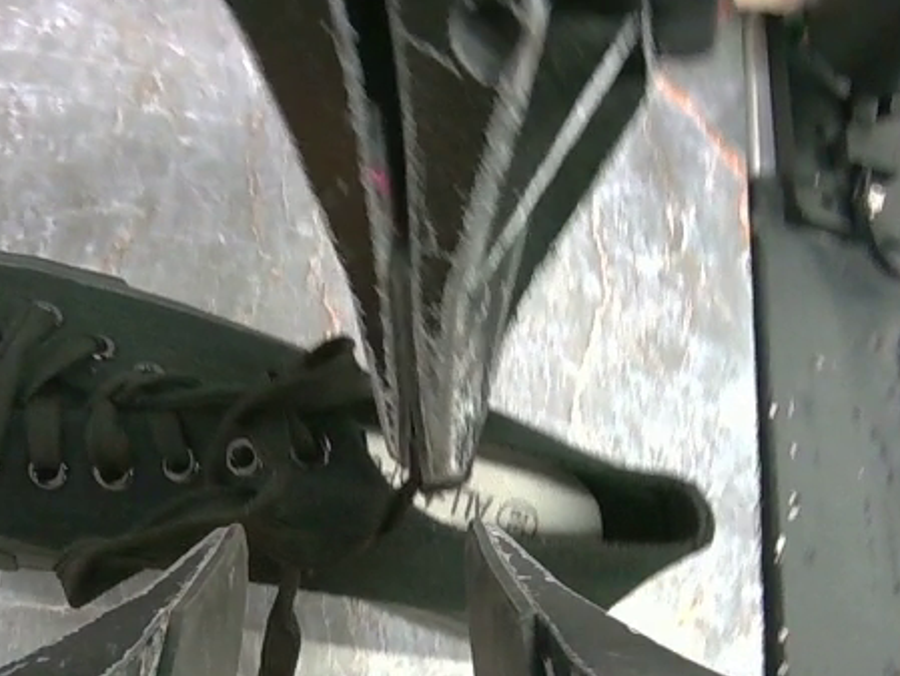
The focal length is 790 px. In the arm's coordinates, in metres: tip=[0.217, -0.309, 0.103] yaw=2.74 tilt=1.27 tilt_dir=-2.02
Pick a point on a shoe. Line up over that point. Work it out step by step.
Shoe: pixel (13, 412)
Going straight down, the gripper lands at: (323, 602)
Gap right in the image ≈ -0.079 m
Gap up in the image ≈ 0.041 m
Image right, in the arm's axes = (cos(yaw), sin(yaw)) = (cos(2.74), sin(2.74)) = (-0.920, 0.391)
Image up, in the arm's axes = (-sin(yaw), cos(yaw)) = (-0.391, -0.920)
Move = gap right × image right + gap up × image up = -0.079 × (-0.920, 0.391) + 0.041 × (-0.391, -0.920) = (0.057, -0.069) m
Goal = tip + move = (0.217, -0.309) + (0.057, -0.069) = (0.274, -0.378) m
Distance to move = √(0.057² + (-0.069)²) = 0.089 m
Lined up before the move (within 0.02 m)? 0.089 ≥ 0.02, so no
